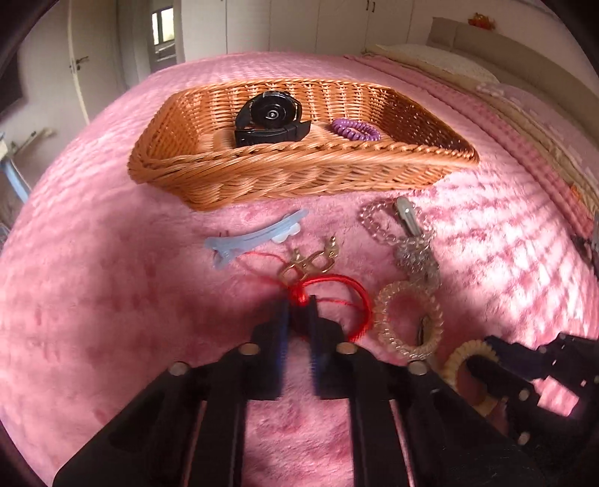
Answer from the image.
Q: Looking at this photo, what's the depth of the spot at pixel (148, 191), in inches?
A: 6.9in
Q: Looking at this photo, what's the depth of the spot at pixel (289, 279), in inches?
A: 5.3in
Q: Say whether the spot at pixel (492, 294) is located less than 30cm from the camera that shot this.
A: yes
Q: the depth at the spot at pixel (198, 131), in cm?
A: 22.4cm
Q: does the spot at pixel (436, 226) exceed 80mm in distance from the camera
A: yes
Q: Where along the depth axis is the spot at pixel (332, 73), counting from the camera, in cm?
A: 55.0cm
